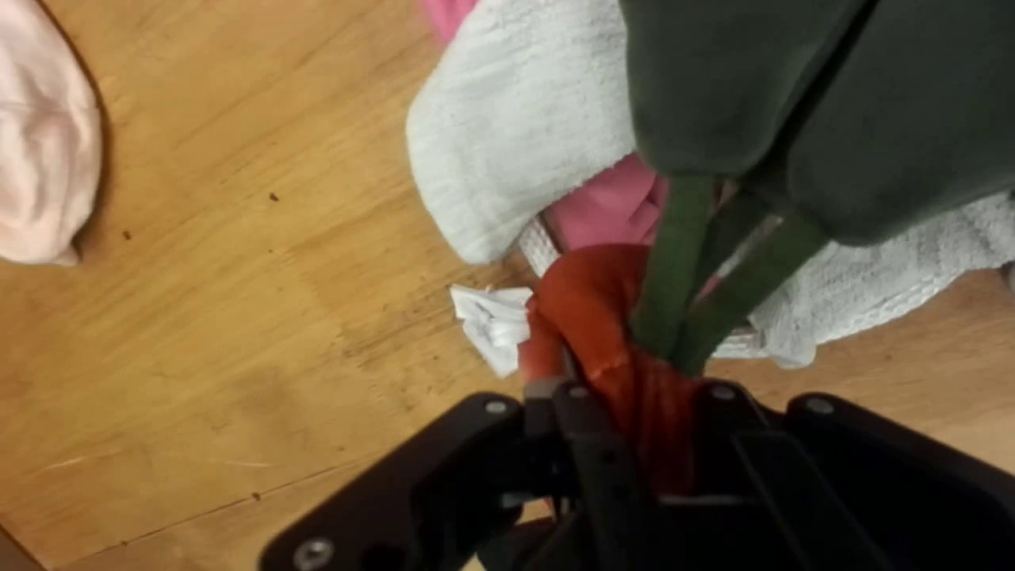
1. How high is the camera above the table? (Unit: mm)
238 mm
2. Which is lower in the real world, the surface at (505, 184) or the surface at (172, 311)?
the surface at (172, 311)
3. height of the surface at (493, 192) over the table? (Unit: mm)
39 mm
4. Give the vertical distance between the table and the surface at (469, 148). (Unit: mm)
41 mm
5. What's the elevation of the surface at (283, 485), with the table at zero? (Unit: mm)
0 mm
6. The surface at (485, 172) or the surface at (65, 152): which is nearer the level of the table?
the surface at (65, 152)
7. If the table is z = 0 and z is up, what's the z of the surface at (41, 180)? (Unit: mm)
27 mm
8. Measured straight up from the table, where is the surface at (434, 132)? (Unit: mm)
42 mm
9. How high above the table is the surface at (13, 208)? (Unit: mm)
27 mm
